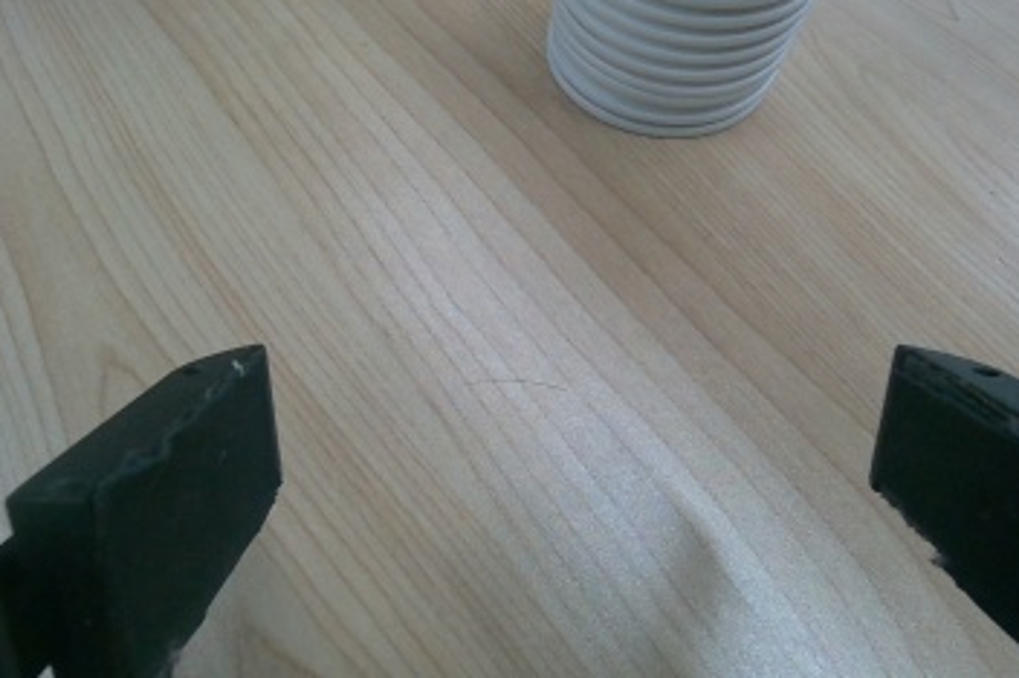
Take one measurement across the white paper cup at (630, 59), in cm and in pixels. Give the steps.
True span ≈ 6.7 cm
Opposite edges: (548, 59), (780, 59)
Apparent span = 780 − 548 = 232 px
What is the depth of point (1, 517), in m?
0.133
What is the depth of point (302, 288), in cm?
16.0
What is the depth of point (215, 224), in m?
0.168
